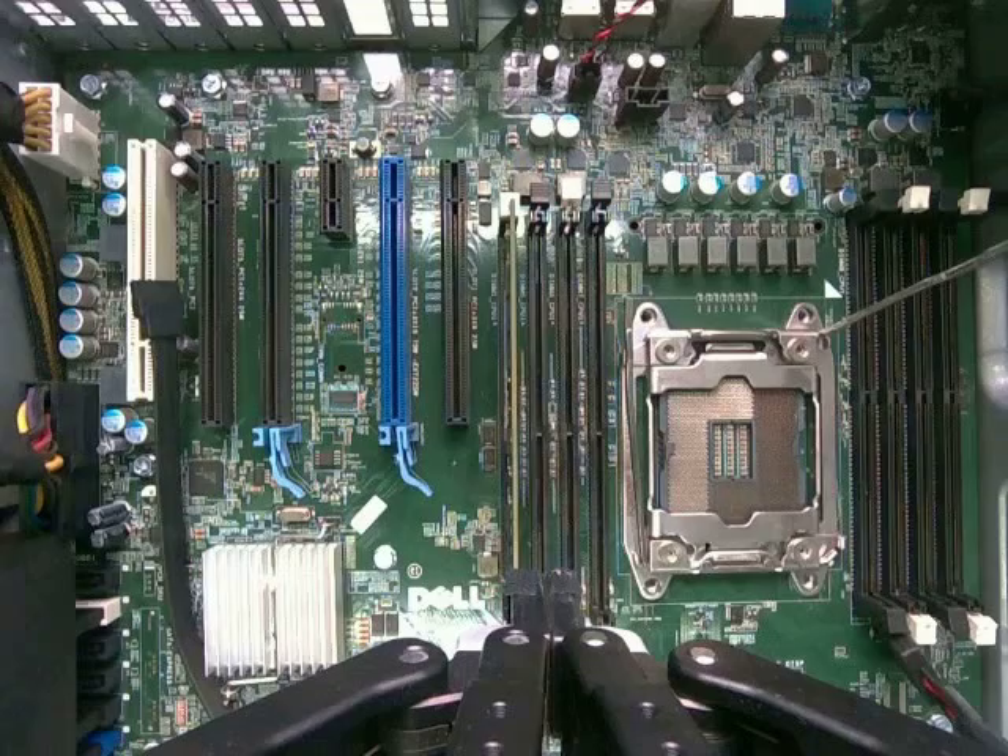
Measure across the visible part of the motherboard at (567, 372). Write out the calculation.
Real size: about 30.8 cm
Endpoints: (101, 393), (972, 355)
Size in the image = sqrt((972 - 101)^2 + (393 - 355)^2) = 872 px
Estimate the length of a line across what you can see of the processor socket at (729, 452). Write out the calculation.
Real size: about 8.3 cm
Endpoints: (726, 330), (733, 571)
Size in the image = sqrt((733 - 726)^2 + (571 - 330)^2) = 241 px
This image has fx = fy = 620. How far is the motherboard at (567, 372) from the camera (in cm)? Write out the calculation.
Distance = focal length * real size / size in the image = 620 * 30.8 / 872 = 21.9 cm
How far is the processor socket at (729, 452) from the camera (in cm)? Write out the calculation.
Distance = focal length * real size / size in the image = 620 * 8.3 / 241 = 21.4 cm
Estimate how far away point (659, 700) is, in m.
0.087
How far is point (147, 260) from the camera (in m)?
0.201
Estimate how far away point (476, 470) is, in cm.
21.6
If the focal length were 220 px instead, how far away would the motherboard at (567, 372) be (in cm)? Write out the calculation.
Distance = focal length * real size / size in the image = 220 * 30.8 / 872 = 7.8 cm
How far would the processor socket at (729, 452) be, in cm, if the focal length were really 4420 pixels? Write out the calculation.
Distance = focal length * real size / size in the image = 4420 * 8.3 / 241 = 152.2 cm
